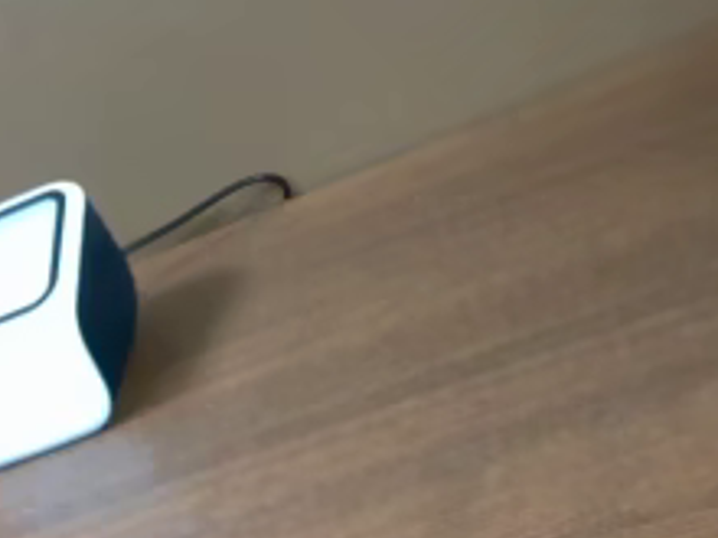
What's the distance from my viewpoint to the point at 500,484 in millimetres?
377 mm
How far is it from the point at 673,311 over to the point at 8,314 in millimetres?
312 mm
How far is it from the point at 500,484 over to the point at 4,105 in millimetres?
399 mm
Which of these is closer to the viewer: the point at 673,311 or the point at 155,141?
The point at 673,311
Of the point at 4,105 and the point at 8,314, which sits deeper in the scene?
The point at 4,105
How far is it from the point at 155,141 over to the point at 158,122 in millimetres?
14 mm
